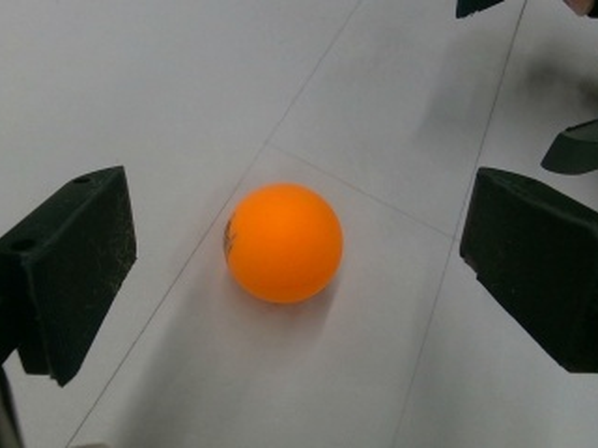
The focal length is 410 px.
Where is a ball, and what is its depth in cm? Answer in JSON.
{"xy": [283, 243], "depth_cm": 12.1}
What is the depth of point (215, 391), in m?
0.133
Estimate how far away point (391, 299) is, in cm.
15.8
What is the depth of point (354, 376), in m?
0.142
